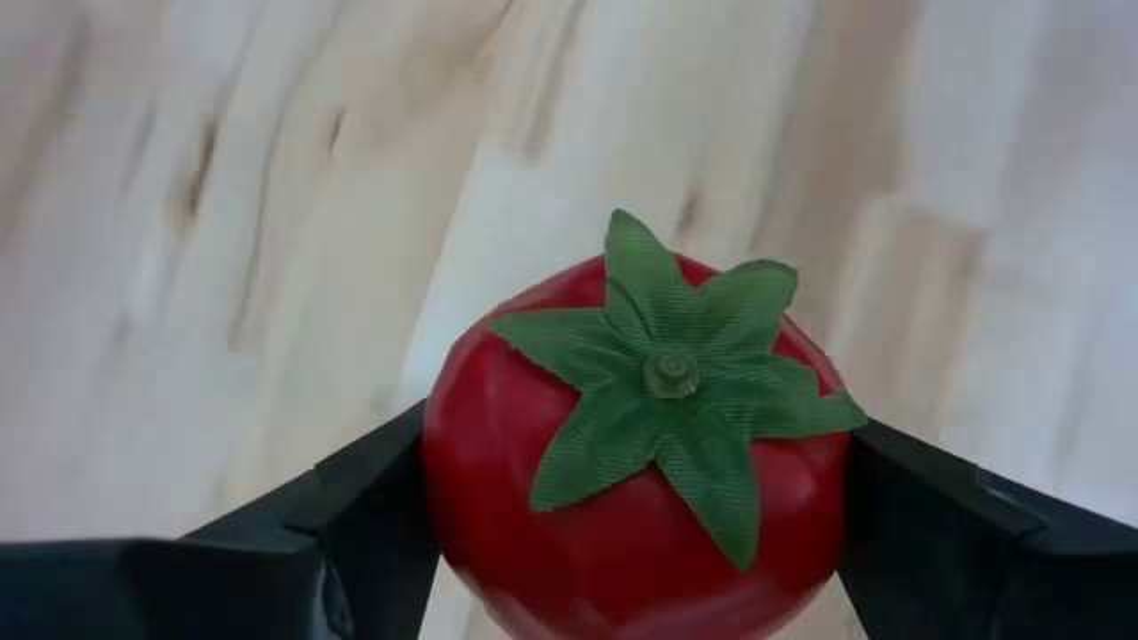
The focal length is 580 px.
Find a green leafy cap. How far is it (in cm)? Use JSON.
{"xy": [635, 461], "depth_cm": 6.7}
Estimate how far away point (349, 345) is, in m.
0.18
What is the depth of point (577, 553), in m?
0.07
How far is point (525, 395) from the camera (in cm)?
7.1
